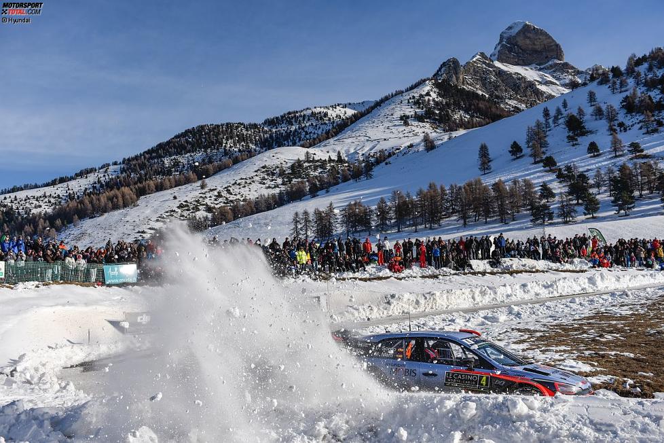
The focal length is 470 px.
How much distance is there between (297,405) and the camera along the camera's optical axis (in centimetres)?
763

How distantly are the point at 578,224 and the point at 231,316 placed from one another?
2283 inches

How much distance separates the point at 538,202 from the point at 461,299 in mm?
50252

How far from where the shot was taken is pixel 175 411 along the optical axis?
7.21m

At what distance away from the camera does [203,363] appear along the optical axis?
8070 millimetres

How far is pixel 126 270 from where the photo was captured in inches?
812

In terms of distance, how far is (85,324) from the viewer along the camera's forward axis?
15.8 meters

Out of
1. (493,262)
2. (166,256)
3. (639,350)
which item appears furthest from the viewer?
(493,262)

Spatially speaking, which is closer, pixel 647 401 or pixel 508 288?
pixel 647 401

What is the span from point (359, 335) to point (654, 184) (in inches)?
3051

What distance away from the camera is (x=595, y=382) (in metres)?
9.16

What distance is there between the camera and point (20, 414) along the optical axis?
7.33 m

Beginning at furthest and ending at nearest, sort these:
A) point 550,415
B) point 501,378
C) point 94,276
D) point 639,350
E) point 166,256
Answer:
point 94,276 → point 639,350 → point 166,256 → point 501,378 → point 550,415

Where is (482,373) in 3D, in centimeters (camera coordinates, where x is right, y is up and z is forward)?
(262, -264, 817)

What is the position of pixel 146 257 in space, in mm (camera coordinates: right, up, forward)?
(-8486, -1629, 21438)

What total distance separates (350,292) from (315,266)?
3246 millimetres

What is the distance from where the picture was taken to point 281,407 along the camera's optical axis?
757cm

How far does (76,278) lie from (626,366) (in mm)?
19195

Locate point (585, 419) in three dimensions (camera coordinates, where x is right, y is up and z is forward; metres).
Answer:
(3.24, -2.53, 5.99)

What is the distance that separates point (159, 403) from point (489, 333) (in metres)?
11.4

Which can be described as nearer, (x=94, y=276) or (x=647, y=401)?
(x=647, y=401)

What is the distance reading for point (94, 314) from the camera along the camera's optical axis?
16.2 m

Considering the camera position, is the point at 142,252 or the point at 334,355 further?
the point at 142,252
